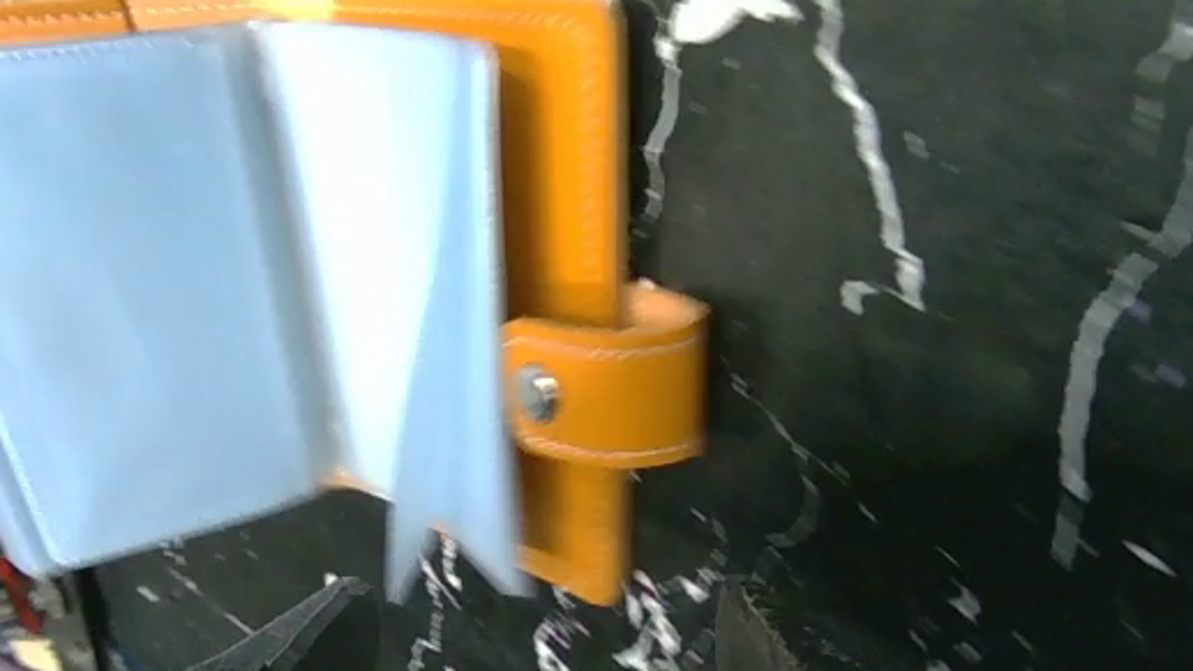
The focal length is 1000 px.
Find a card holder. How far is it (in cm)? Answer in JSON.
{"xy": [206, 307], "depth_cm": 18.2}
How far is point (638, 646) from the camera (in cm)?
19.1
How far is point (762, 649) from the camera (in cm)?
10.9
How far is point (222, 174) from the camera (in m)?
0.174
